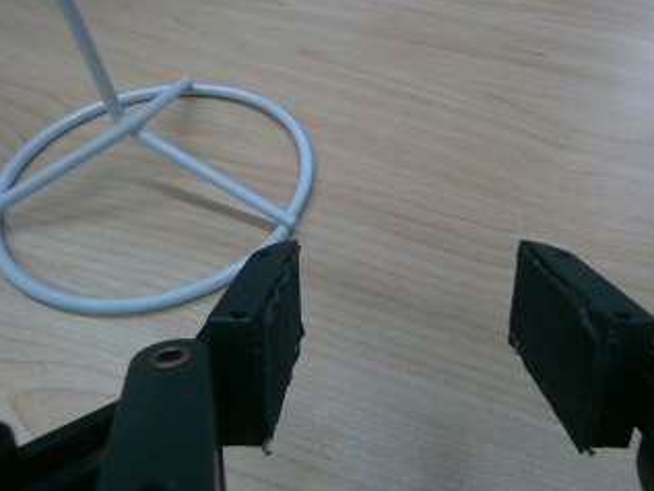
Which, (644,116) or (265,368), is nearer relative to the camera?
(265,368)

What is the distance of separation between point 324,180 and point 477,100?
0.335 feet

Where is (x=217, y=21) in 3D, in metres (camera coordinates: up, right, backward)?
(0.145, -0.070, -0.297)

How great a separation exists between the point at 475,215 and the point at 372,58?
13.1 cm

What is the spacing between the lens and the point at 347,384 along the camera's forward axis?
0.473ft

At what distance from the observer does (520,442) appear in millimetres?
130

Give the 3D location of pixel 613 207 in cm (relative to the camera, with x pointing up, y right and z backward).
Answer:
(1.7, 12.6, -18.6)

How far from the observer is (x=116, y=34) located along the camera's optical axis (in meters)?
0.290

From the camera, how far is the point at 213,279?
0.167 meters

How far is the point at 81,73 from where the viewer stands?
0.862 ft

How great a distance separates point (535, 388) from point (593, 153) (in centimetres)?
13.0

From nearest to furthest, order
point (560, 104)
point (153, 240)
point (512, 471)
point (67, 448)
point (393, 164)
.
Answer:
1. point (67, 448)
2. point (512, 471)
3. point (153, 240)
4. point (393, 164)
5. point (560, 104)

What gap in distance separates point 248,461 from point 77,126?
0.185 metres

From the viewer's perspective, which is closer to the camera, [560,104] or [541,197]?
[541,197]

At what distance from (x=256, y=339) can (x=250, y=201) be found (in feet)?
0.377

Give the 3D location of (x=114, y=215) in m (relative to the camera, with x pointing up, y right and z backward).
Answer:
(0.012, -0.088, -0.194)

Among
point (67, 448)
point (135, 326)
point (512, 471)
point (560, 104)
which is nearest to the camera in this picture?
point (67, 448)

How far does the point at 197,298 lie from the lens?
0.166m

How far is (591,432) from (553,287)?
2.5cm

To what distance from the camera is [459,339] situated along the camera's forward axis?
0.152 meters

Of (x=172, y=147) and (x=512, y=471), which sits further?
(x=172, y=147)

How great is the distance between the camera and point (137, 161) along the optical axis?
0.705 feet

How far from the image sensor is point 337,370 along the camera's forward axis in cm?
14.8
